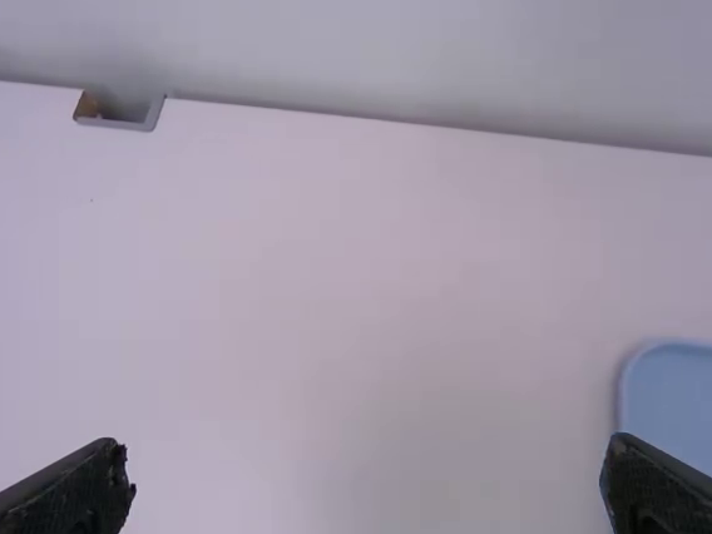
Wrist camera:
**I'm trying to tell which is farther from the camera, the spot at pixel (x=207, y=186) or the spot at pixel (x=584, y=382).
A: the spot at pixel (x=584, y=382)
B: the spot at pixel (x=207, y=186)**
B

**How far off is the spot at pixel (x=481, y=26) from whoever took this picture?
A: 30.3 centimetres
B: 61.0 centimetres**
A

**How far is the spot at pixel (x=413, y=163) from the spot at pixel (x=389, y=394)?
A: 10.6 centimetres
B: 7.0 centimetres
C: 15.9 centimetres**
C

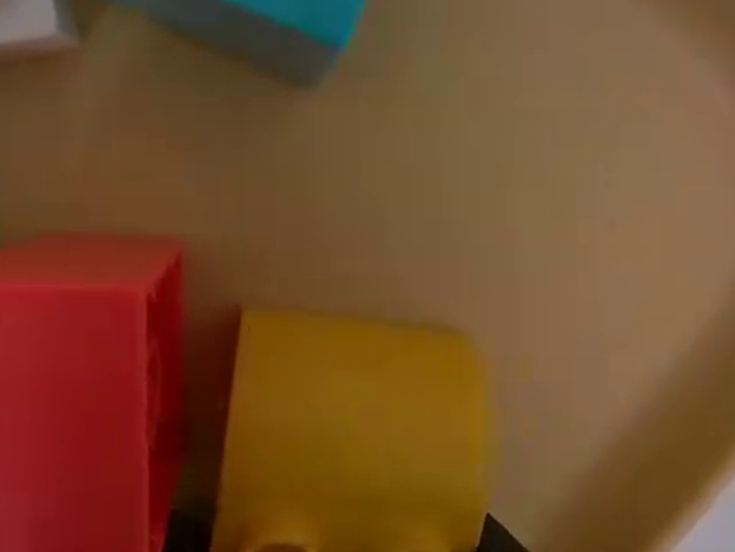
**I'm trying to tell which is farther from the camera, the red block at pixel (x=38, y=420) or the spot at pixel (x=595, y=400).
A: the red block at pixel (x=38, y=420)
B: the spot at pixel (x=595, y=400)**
B

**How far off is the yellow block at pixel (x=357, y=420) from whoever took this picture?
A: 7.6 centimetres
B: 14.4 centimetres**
A

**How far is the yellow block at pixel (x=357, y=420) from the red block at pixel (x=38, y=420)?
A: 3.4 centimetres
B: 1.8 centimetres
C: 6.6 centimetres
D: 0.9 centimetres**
A

